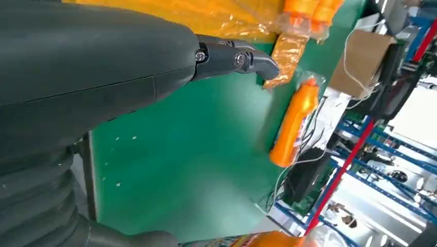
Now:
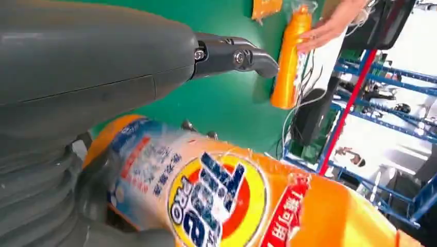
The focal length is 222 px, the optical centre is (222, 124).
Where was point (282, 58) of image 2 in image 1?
[286, 120]
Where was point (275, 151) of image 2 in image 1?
[266, 202]
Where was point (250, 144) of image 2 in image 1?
[241, 195]
